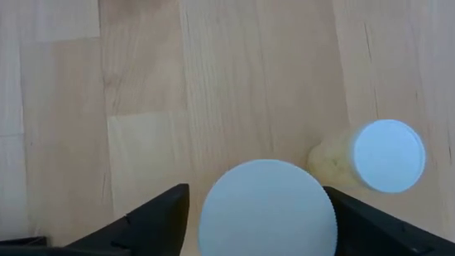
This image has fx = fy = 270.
Question: With the gripper fingers opening to 1.2 cm, is the white cap @ [387, 144] narrow enough to fit between them? Yes or no?
Answer: no

Question: For horizontal centring in the photo, must the smaller bottle travel left or right?
Answer: left

Question: Relative to the smaller bottle @ [371, 157], where is the white cap @ [387, 144] along the camera's left/right, up/down and forward/back axes? Give it in centimetres.
Answer: 0.6 right, then 0.5 up, then 0.0 forward

